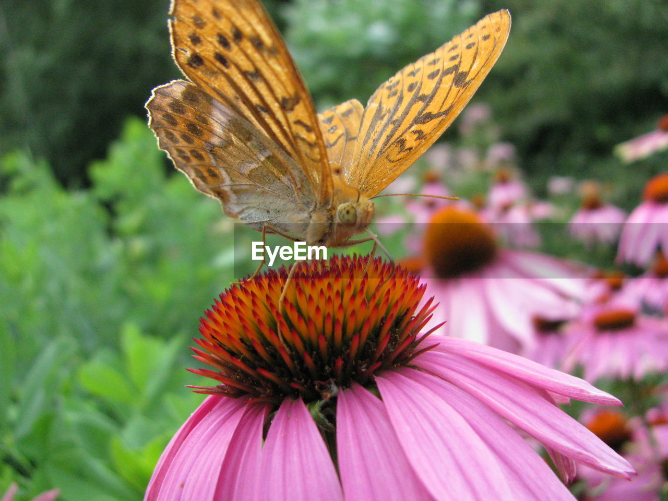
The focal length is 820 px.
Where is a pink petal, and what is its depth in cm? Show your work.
Position in the image: (527, 412)
Endpoints: (422, 353), (633, 472)
Size in the image = √((633 - 422)² + (472 - 353)²) = 242 px
Physical size ≈ 3.5 cm
Distance from the camera = focal length · physical size / size in the image = 820 · 3.5 / 242 = 11.9 cm
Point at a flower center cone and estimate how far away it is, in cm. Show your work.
Position in the image: (458, 243)
Endpoints: (424, 236), (496, 251)
Size in the image = √((496 - 424)² + (251 - 236)²) = 74 px
Physical size ≈ 2.7 cm
Distance from the camera = focal length · physical size / size in the image = 820 · 2.7 / 74 = 29.9 cm
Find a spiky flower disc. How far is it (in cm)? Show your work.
Position in the image: (312, 331)
Endpoints: (195, 357), (430, 300)
Size in the image = √((430 - 195)² + (357 - 300)²) = 242 px
Physical size ≈ 3.9 cm
Distance from the camera = focal length · physical size / size in the image = 820 · 3.9 / 242 = 13.2 cm
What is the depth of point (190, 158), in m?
0.164
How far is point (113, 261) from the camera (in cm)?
31.0
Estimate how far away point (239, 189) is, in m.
0.168
